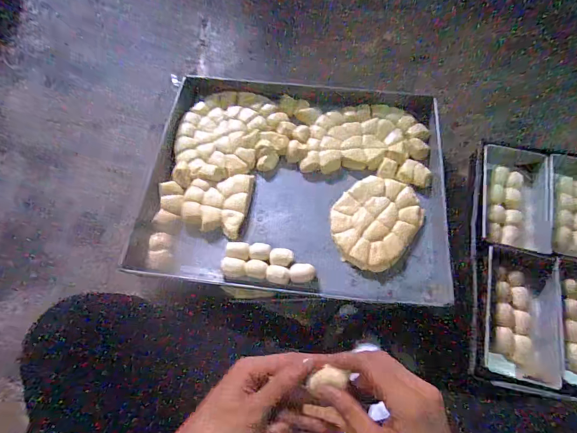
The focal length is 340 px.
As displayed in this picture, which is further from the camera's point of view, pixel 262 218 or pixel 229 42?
pixel 229 42

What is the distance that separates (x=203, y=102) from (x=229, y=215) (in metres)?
0.25

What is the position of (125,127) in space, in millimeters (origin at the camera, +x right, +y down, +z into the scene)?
(-373, -203, 787)

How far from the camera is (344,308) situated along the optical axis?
1.865 feet

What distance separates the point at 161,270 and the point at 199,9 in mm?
647

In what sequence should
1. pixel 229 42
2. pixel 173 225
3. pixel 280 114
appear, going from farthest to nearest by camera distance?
pixel 229 42 > pixel 280 114 > pixel 173 225

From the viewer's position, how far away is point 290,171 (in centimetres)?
66.4

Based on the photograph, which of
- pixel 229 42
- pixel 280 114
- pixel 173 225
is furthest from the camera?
pixel 229 42

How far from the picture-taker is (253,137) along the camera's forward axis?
0.66m

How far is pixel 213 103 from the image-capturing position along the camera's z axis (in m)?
0.70

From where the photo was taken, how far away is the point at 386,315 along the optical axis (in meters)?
0.57

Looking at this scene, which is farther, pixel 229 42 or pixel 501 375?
pixel 229 42

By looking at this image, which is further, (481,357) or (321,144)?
(321,144)

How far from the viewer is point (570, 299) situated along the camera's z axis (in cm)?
58.3

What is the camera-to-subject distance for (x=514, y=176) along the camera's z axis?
0.65 m

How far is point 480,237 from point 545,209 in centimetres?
14.9

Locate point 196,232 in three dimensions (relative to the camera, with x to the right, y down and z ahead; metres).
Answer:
(-0.164, 0.028, 0.611)

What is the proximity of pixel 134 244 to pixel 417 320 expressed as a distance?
48.9cm

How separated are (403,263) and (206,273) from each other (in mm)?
340

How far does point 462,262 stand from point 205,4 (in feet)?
2.70

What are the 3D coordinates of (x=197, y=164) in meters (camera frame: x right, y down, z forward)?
(-0.169, -0.097, 0.641)

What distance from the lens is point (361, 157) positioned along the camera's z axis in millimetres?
644

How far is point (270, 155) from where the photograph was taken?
657 millimetres
